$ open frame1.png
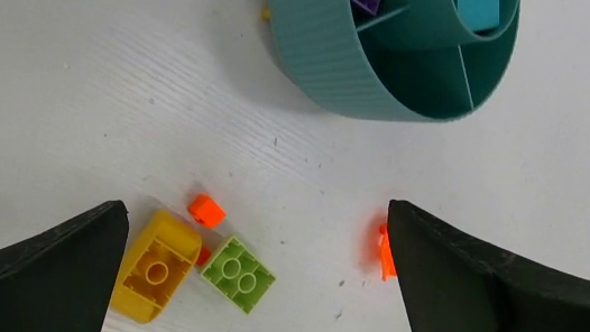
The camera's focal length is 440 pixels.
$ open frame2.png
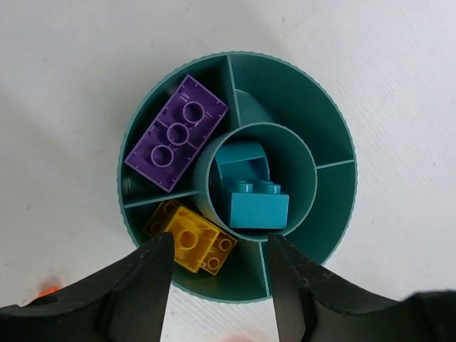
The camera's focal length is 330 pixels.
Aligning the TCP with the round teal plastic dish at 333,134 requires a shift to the right.
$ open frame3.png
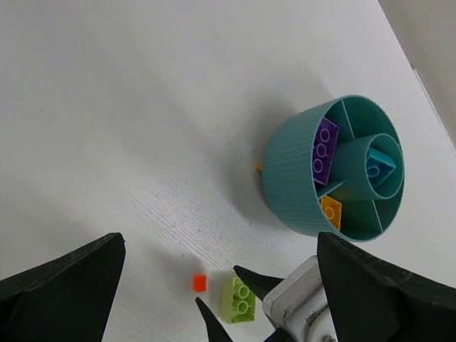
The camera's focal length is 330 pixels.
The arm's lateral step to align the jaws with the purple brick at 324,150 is 9.8 cm right.
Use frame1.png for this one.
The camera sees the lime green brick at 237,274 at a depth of 27.5 cm.
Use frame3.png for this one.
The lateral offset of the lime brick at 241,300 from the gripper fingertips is 1.7 cm right.
